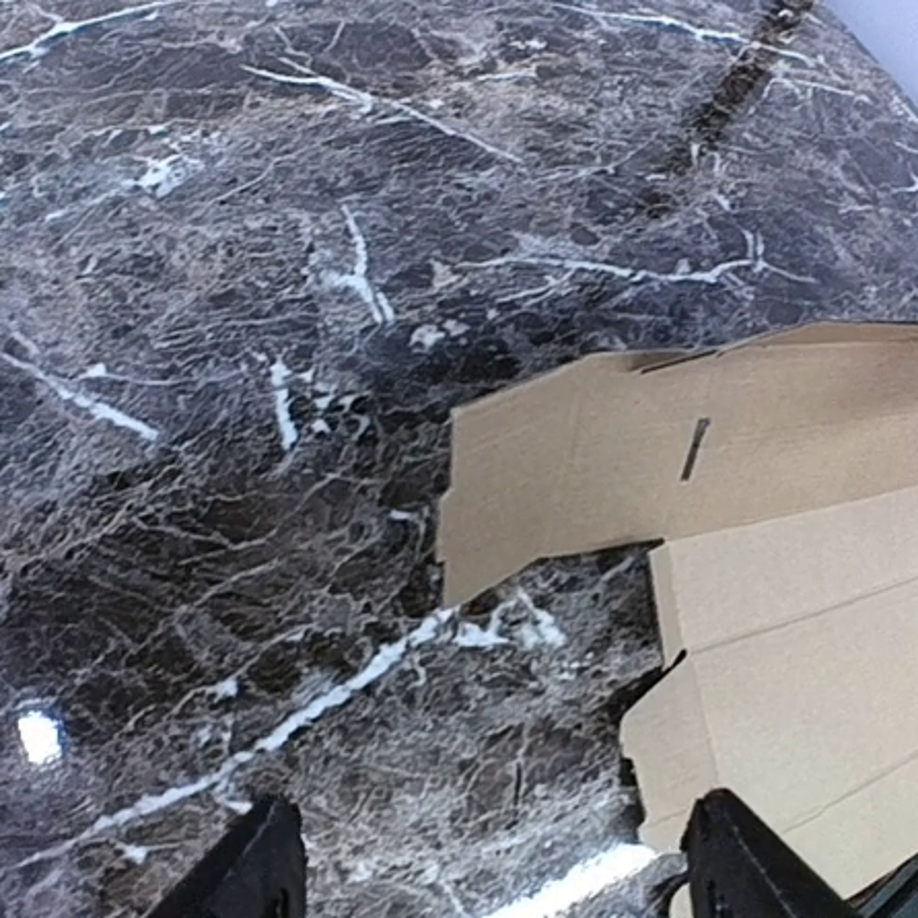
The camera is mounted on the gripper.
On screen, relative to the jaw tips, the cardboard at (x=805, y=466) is higher.
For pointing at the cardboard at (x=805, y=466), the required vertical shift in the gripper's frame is down.
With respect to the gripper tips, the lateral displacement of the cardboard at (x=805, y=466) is 0.135 metres to the right.
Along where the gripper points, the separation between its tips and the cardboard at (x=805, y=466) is 0.201 metres.
